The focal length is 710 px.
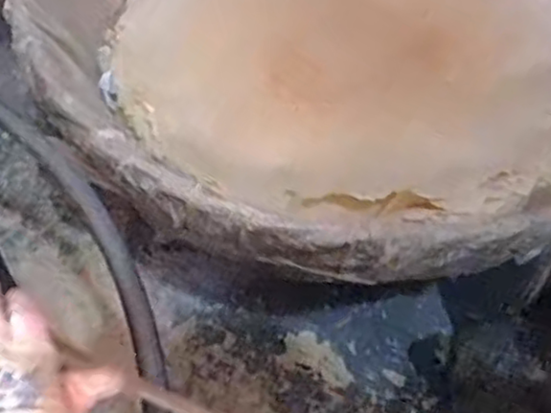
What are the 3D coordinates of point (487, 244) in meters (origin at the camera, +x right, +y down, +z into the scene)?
(0.182, 0.033, 0.624)

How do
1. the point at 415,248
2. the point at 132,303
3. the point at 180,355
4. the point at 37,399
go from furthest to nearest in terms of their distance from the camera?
the point at 180,355, the point at 415,248, the point at 132,303, the point at 37,399

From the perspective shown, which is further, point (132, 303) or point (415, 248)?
point (415, 248)

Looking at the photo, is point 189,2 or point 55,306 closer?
point 189,2

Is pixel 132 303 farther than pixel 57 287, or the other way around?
pixel 57 287

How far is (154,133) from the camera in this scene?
81.1cm

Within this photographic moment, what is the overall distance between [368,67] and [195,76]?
230 mm

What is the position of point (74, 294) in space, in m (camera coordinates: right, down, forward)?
(-0.308, 0.135, 1.073)

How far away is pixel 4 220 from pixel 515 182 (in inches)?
31.60

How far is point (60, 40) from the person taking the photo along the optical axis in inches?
31.87

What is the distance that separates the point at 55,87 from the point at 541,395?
0.735 metres

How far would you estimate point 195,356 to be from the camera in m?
1.023

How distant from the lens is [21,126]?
59.5cm

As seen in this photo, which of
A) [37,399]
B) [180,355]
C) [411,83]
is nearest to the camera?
[37,399]

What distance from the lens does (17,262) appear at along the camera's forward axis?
1105mm

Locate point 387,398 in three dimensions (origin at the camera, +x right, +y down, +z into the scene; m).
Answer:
(0.154, 0.266, 0.999)

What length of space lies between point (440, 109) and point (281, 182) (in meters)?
0.230

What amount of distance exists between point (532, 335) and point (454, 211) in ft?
0.947

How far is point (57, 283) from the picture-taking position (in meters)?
1.074

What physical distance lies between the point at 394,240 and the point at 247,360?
476 millimetres

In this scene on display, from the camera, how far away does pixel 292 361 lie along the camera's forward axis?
1017mm

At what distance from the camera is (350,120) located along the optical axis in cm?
90.7

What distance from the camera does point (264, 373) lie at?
3.311 feet
